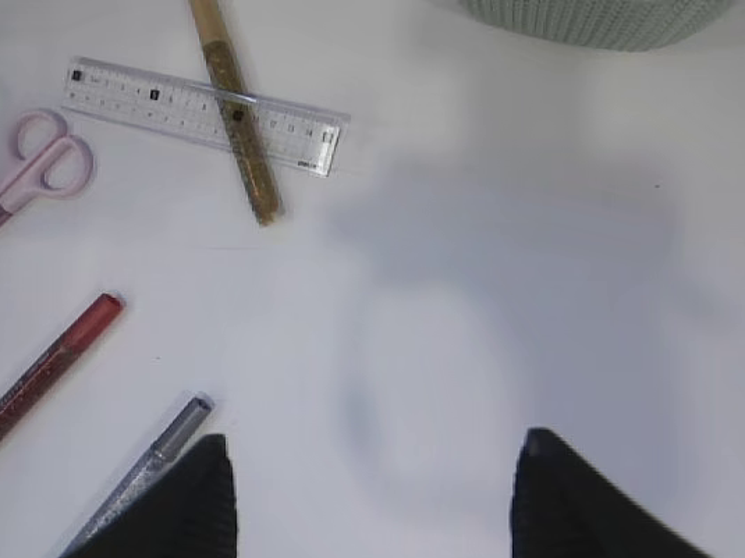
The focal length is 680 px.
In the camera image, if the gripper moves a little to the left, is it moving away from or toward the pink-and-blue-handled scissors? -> toward
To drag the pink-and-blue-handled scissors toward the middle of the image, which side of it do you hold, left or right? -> right
